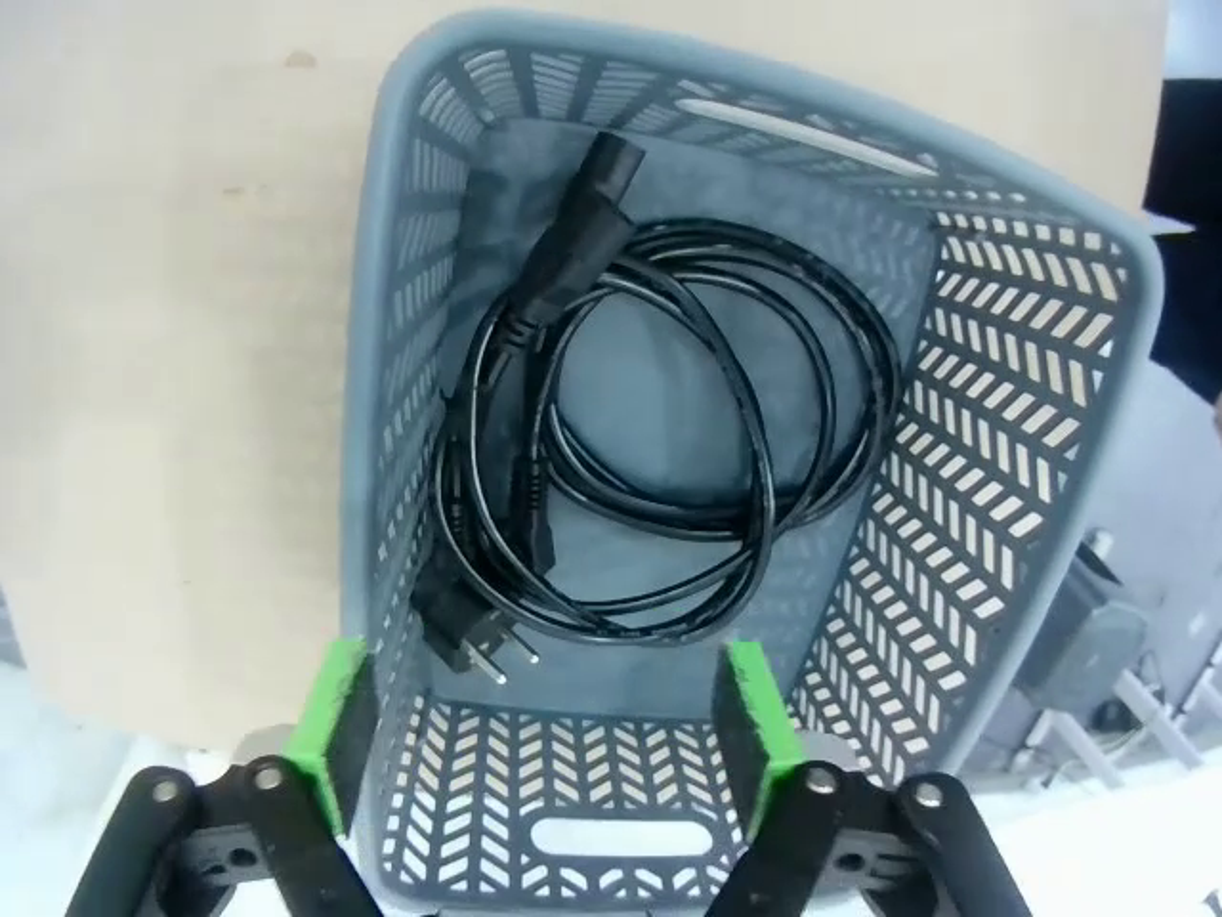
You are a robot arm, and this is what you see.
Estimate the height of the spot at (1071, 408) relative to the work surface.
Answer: 4.0 inches
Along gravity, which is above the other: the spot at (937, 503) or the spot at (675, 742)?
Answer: the spot at (937, 503)
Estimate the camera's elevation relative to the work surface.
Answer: 10.8 inches
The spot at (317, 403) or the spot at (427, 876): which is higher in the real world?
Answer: the spot at (427, 876)
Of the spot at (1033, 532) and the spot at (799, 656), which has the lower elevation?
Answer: the spot at (799, 656)
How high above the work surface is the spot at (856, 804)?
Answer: 8.4 inches
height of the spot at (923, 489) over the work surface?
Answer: 1.6 inches
